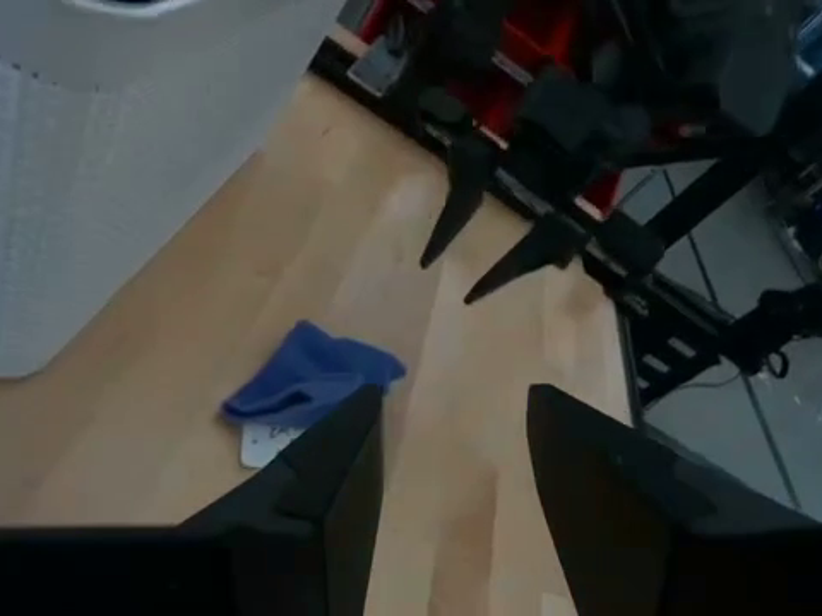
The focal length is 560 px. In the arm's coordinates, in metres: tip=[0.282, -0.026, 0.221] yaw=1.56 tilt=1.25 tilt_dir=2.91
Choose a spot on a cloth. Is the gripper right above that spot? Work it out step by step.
Cloth: pixel (319, 368)
Going straight down, the gripper lands: below the picture
Gap right in the picture ≈ 0.045 m
Gap up in the picture ≈ 0.181 m
Picture right, in the arm's axes = (cos(yaw), sin(yaw)) = (cos(1.56), sin(1.56)) = (0.011, 1.000)
Picture up, in the arm's axes = (-sin(yaw), cos(yaw)) = (-1.000, 0.011)
Move = gap right · picture right + gap up · picture up = 0.045 · (0.011, 1.000) + 0.181 · (-1.000, 0.011) = (-0.181, 0.047) m
Target = tip + move = (0.282, -0.026) + (-0.181, 0.047) = (0.101, 0.021) m
Distance to move = √((-0.181)² + 0.047²) = 0.187 m
Lined up (within 0.02 m)? 0.187 ≥ 0.02, so no
